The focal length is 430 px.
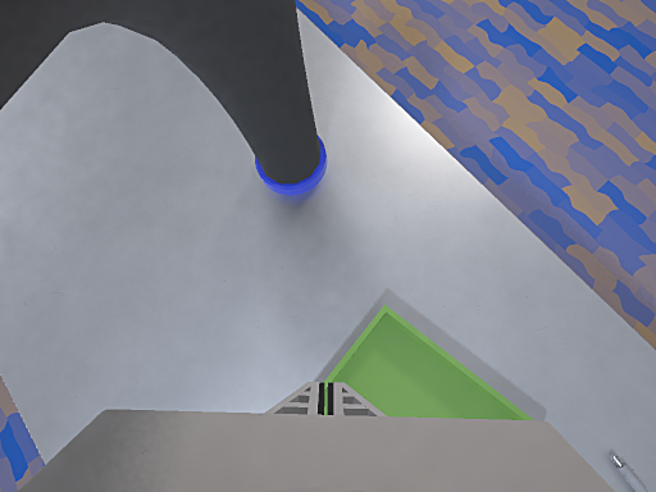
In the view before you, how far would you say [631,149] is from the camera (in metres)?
1.41

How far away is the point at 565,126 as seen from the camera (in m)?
1.46

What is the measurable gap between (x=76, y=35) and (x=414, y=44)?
4.177 ft

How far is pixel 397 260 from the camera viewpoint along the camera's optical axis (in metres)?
0.50

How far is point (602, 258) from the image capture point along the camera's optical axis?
131.6cm

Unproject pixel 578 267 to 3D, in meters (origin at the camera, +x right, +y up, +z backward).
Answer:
(0.771, -0.065, -1.314)

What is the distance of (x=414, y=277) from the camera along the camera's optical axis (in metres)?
0.49

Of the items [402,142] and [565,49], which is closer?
[402,142]

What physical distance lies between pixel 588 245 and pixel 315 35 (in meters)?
1.14

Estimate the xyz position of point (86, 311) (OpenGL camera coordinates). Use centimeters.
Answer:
(-29.2, -8.0, -51.6)

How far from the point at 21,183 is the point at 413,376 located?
567 millimetres

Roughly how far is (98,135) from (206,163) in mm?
167

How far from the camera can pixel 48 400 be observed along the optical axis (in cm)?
48.9

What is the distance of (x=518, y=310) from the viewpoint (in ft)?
1.55

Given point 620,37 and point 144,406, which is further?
point 620,37

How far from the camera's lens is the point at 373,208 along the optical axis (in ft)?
1.72

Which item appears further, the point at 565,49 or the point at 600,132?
the point at 565,49
